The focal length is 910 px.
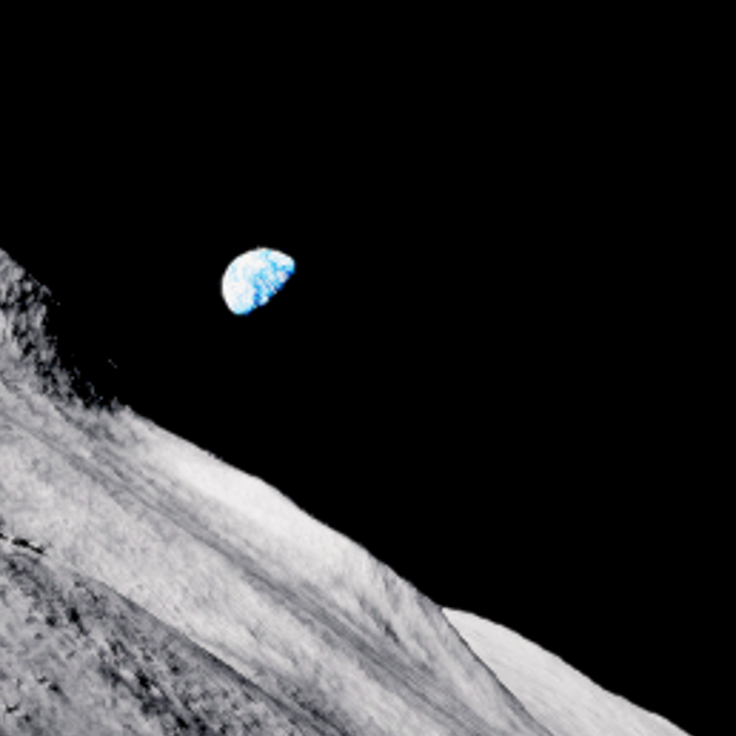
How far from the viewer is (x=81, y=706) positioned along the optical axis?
92.1ft

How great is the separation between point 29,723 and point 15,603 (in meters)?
13.9

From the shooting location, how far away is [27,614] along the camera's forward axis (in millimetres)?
35849

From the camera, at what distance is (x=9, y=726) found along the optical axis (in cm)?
2273

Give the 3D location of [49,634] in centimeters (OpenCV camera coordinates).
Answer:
(-1233, 1069, 3480)

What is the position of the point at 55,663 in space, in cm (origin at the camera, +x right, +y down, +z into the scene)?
(-1097, 1066, 3129)

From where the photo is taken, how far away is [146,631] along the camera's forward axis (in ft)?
156

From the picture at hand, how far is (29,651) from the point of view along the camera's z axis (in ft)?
101

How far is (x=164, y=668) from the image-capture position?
40.8 metres

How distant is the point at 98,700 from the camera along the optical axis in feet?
97.8

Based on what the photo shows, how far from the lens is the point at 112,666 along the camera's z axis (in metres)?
35.7

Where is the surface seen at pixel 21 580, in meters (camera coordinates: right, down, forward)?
(-15.86, 10.21, 41.72)

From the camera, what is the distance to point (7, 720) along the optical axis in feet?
75.6
